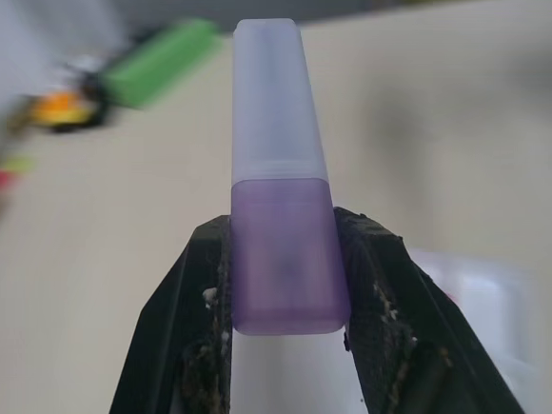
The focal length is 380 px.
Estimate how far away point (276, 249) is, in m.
0.089
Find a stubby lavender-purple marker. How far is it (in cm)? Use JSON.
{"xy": [286, 267], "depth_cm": 8.6}
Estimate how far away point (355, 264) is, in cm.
8.1
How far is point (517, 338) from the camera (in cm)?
21.3
